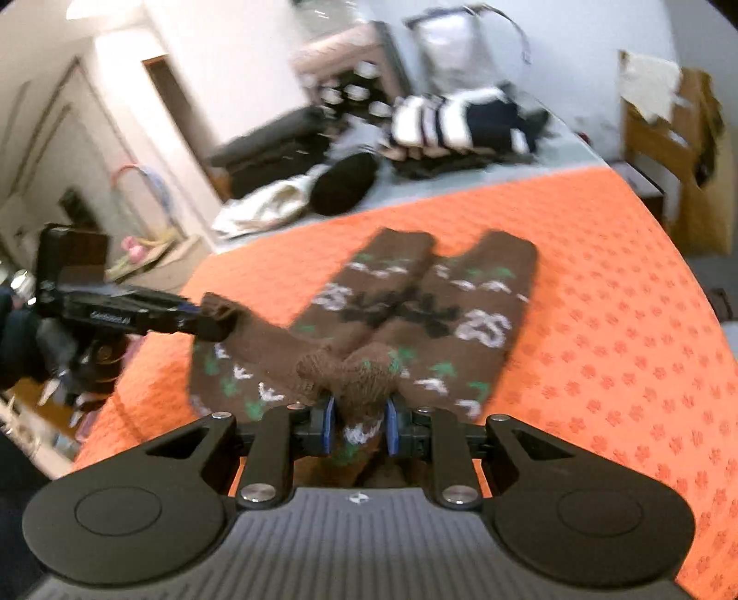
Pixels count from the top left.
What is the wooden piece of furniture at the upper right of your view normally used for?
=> Sitting on.
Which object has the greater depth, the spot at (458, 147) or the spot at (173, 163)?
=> spot at (173, 163)
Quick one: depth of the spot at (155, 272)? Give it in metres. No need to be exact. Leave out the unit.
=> 2.83
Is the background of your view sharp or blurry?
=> Blurry.
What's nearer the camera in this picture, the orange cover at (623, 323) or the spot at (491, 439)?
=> spot at (491, 439)
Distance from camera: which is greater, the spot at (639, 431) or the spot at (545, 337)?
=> spot at (545, 337)
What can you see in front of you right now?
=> My gripper is at a brown knitted garment with white and green patterns on an orange surface, with another robot arm on the left and piles of fabric items behind.
